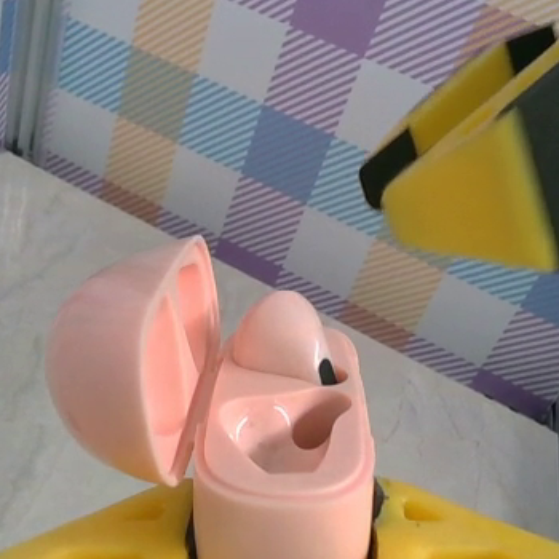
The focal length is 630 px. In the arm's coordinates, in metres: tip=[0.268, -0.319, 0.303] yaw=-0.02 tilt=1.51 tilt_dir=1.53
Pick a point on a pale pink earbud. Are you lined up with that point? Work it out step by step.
Pale pink earbud: at (278, 340)
Where the gripper would land if it went straight down: (283, 517)
Offset right in the picture ≈ -0.009 m
Offset up in the picture ≈ 0.007 m
Picture right, in the arm's axes = (cos(yaw), sin(yaw)) = (cos(-0.02), sin(-0.02)) = (1.000, -0.020)
Picture up, in the arm's axes = (-sin(yaw), cos(yaw)) = (0.020, 1.000)
Move = offset right * picture right + offset up * picture up = -0.009 * (1.000, -0.020) + 0.007 * (0.020, 1.000) = (-0.009, 0.007) m
Target = tip + move = (0.268, -0.319) + (-0.009, 0.007) = (0.259, -0.312) m
Length of the move = sqrt((-0.009)^2 + 0.007^2) = 0.011 m
Lined up (within 0.02 m)? 0.011 < 0.02, so yes
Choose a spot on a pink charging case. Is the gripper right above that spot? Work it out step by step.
Pink charging case: at (147, 388)
Where the gripper would land if it went straight down: (283, 517)
Offset right in the picture ≈ -0.024 m
Offset up in the picture ≈ -0.013 m, after correcting for the viewing angle (in raw pixels, the point is above the landing spot)
Picture right, in the arm's axes = (cos(yaw), sin(yaw)) = (cos(-0.02), sin(-0.02)) = (1.000, -0.020)
Picture up, in the arm's axes = (-sin(yaw), cos(yaw)) = (0.020, 1.000)
Move = offset right * picture right + offset up * picture up = -0.024 * (1.000, -0.020) + (-0.013) * (0.020, 1.000) = (-0.024, -0.013) m
Target = tip + move = (0.268, -0.319) + (-0.024, -0.013) = (0.244, -0.332) m
Length of the move = sqrt((-0.024)^2 + (-0.013)^2) = 0.027 m
Lined up (within 0.02 m)? 0.027 >= 0.02, so no
